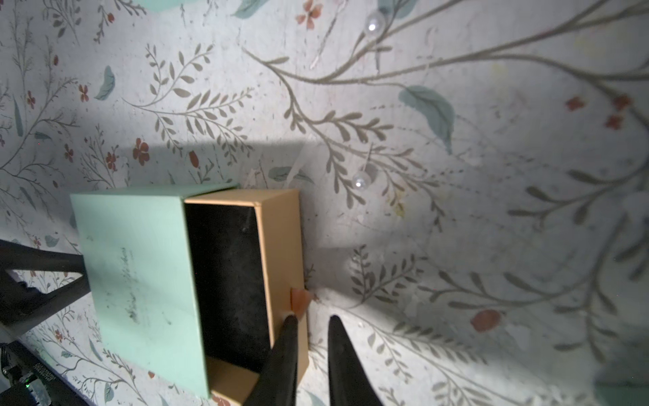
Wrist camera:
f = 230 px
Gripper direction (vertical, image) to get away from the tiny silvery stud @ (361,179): down.
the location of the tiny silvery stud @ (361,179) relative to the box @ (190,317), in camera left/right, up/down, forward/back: 7.3 centimeters to the right, 5.5 centimeters up and 0.3 centimeters back
